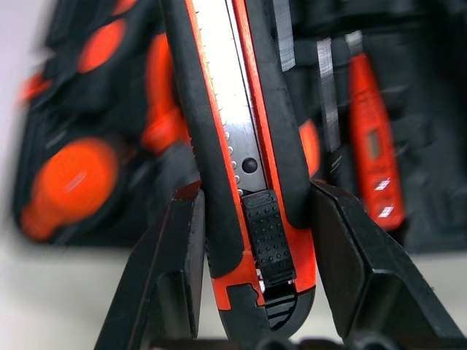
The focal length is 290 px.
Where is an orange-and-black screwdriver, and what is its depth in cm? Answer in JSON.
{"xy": [370, 127], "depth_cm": 16.4}
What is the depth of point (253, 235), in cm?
9.6
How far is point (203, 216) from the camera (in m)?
0.09
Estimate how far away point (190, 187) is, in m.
0.10
